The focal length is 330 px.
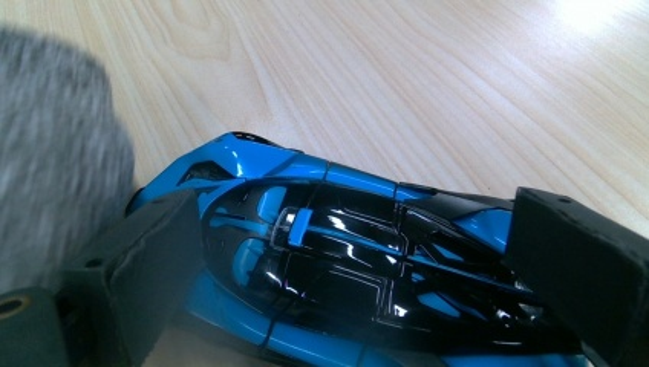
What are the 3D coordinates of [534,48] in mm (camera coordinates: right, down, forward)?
(122, -78, 191)

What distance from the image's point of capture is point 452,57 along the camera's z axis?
0.184m

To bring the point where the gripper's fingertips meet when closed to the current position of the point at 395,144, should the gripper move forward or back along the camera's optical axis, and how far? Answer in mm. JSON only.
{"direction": "forward", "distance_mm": 39}

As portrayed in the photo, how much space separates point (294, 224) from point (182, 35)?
153 mm

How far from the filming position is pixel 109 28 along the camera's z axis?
0.622ft

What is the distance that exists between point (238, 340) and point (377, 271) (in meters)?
0.039

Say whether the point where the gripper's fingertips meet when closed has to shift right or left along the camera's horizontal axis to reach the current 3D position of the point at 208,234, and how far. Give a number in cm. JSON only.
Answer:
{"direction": "left", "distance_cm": 4.1}

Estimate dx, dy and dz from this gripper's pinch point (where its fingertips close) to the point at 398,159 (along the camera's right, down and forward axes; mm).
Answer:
(24, -17, 34)

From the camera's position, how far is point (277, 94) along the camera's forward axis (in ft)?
0.543

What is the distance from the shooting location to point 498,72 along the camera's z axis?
0.586 feet

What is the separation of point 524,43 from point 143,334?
228mm

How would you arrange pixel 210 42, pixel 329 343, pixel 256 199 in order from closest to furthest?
pixel 329 343, pixel 256 199, pixel 210 42

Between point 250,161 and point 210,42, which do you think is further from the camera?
point 210,42

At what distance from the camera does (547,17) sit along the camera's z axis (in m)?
0.207

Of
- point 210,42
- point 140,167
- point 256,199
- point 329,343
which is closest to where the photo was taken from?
point 329,343

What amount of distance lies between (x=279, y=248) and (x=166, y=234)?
0.032 meters

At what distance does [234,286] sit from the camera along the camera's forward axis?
0.086 m

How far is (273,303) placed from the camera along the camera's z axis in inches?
3.50

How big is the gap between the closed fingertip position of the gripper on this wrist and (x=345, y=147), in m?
0.043

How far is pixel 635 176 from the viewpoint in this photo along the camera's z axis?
5.74 inches

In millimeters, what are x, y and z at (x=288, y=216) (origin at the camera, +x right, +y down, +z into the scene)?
(-10, 10, 97)

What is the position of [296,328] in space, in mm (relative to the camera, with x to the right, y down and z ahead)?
(-7, 38, 87)

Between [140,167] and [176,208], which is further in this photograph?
[140,167]

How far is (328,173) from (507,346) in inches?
2.74

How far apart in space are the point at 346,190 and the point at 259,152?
0.107ft

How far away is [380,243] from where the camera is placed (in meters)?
0.090
